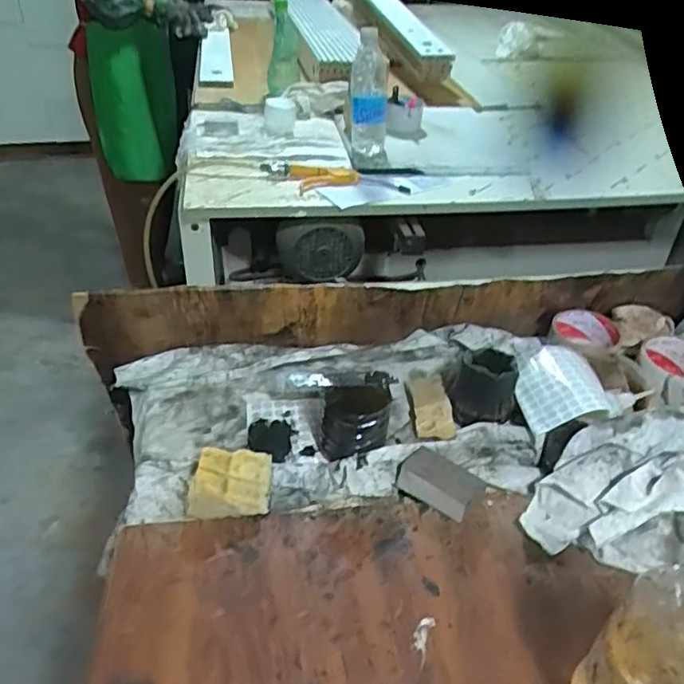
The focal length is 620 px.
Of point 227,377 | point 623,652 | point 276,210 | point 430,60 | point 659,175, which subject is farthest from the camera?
point 430,60

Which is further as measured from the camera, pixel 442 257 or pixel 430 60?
pixel 442 257

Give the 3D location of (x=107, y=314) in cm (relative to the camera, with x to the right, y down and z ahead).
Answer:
(-24.5, -2.9, 65.0)

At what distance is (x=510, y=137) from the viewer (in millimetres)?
1249

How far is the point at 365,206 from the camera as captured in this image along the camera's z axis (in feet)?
3.246

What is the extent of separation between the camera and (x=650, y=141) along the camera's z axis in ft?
3.999

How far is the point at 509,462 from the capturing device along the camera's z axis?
60.5 cm

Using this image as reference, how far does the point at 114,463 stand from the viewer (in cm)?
171.0

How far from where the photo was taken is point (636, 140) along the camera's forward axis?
1.227 metres

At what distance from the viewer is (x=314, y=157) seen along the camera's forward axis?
1045 mm

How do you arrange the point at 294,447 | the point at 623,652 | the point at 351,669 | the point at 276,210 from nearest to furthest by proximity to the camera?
the point at 623,652
the point at 351,669
the point at 294,447
the point at 276,210

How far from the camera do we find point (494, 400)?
613 millimetres

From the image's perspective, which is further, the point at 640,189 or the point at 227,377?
the point at 640,189

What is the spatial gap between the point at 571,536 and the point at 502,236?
1.023m

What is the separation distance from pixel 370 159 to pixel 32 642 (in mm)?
1231

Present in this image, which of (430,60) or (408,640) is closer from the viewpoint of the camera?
(408,640)

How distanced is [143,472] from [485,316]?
0.412 meters

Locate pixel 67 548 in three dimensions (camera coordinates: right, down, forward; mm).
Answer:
(-682, 514, 1545)

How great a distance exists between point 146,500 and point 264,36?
1.301 m

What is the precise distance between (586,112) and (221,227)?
0.852 metres

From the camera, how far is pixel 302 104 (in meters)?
1.156

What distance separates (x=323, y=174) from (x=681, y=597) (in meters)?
0.830

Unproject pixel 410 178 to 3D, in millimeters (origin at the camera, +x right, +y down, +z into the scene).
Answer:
(116, -277, 1051)
